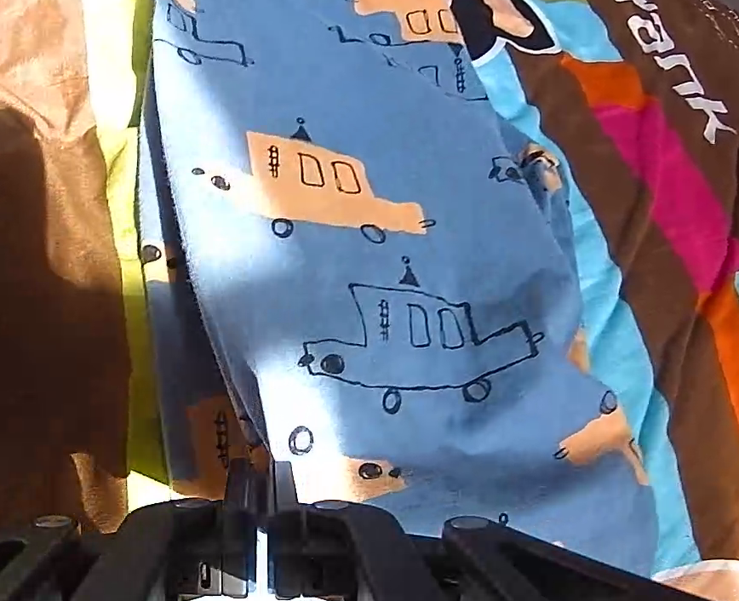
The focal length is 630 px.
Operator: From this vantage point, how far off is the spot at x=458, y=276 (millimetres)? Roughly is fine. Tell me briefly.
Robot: 246 mm from the camera.
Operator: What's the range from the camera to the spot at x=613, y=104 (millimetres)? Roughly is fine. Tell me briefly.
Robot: Depth: 415 mm.
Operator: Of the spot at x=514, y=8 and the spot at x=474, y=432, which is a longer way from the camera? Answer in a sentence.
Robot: The spot at x=514, y=8 is the more distant one.
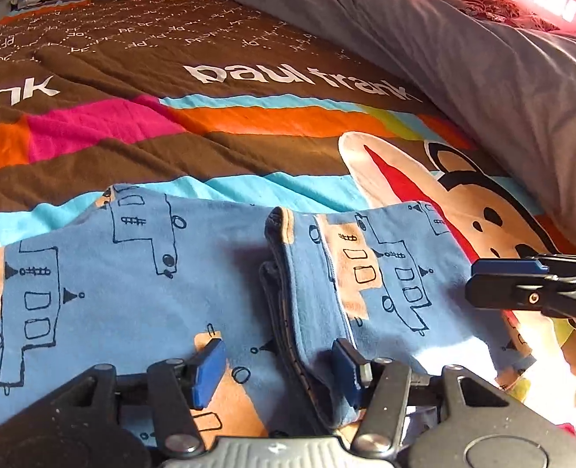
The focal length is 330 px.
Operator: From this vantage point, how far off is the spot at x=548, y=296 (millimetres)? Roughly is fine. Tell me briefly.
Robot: 160 mm from the camera.
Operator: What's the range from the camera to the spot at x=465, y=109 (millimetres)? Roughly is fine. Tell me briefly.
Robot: Depth: 468 mm.
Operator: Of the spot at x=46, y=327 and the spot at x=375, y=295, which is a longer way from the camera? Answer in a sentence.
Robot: The spot at x=375, y=295 is the more distant one.
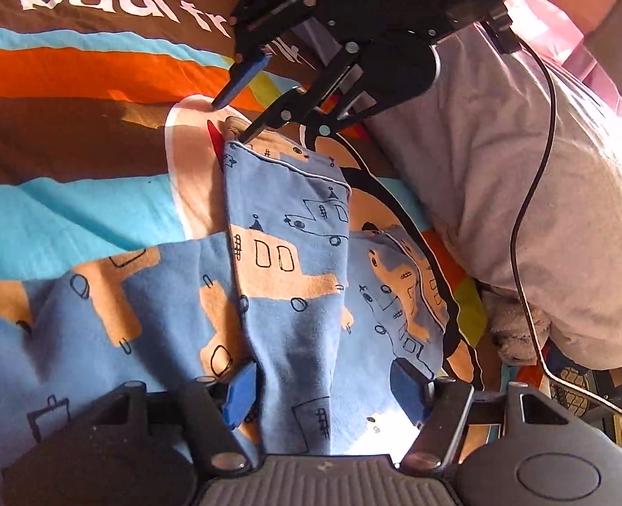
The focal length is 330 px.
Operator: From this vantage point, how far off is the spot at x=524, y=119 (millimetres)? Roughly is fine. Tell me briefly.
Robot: 293 mm from the camera.
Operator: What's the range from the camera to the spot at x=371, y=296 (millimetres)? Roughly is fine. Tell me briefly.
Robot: Depth: 252 mm.
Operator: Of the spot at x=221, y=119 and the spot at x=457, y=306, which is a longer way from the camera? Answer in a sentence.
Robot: The spot at x=457, y=306 is the more distant one.
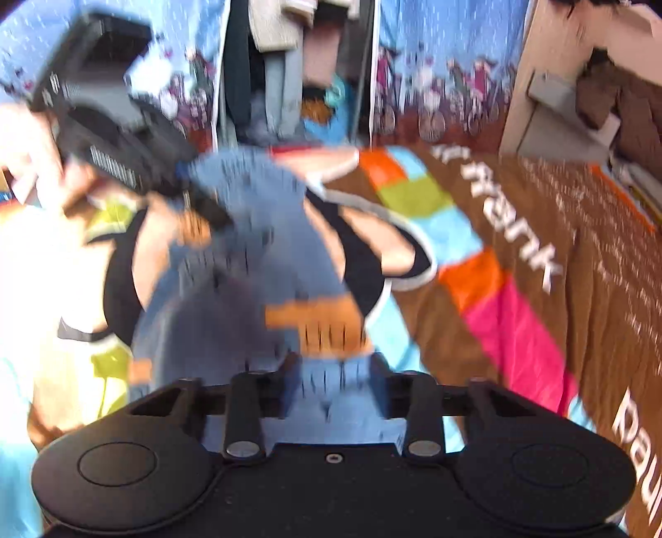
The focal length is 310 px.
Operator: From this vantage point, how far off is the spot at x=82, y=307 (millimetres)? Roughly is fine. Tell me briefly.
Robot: 186 mm from the camera.
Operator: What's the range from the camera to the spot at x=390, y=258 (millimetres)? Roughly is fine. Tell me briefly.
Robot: Depth: 282 mm.
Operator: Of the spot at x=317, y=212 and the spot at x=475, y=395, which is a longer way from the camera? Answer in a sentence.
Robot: The spot at x=317, y=212 is the more distant one.
